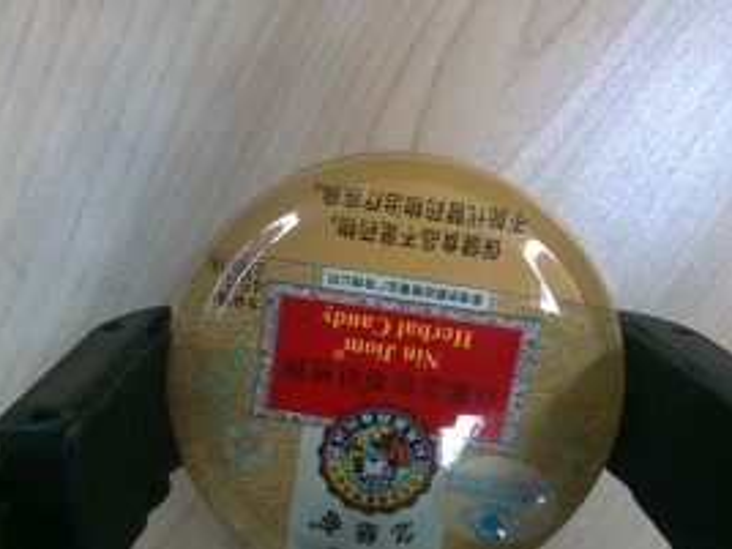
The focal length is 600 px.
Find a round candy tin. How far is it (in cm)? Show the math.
Pixel: (394, 367)
Opposite edges: (170, 375), (621, 375)
Span in pixels = 621 − 170 = 451 px
Physical span ≈ 6.6 cm
Distance = focal length × physical span ÷ span in pixels = 600 × 6.6 ÷ 451 = 8.8 cm
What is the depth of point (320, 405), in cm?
8.6
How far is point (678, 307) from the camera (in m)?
0.111
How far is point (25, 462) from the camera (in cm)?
6.5
